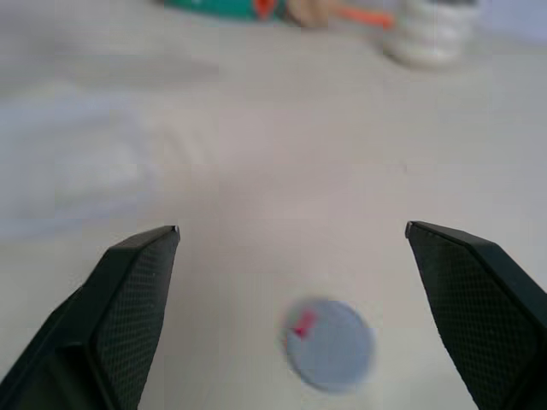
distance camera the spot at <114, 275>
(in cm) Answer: 6.7 centimeters.
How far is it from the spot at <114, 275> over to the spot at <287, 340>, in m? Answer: 0.126 meters.
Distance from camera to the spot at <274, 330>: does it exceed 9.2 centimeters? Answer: Yes.
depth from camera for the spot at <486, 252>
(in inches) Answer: 2.8 inches.
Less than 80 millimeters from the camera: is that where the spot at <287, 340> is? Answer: No.
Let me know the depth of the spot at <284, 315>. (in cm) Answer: 18.0 centimeters.
